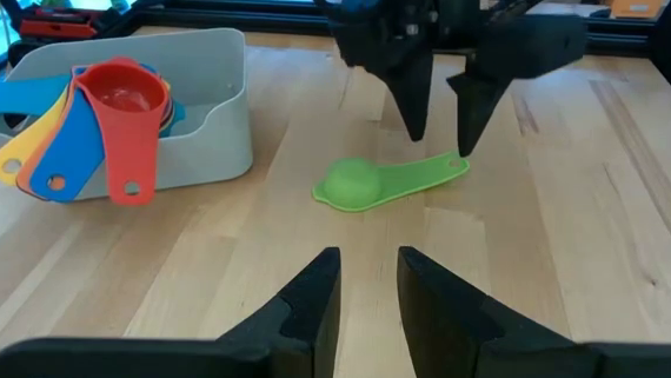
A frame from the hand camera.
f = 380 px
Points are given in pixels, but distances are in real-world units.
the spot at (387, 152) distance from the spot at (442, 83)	14.6cm
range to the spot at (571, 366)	3.9cm
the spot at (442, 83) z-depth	45.3cm
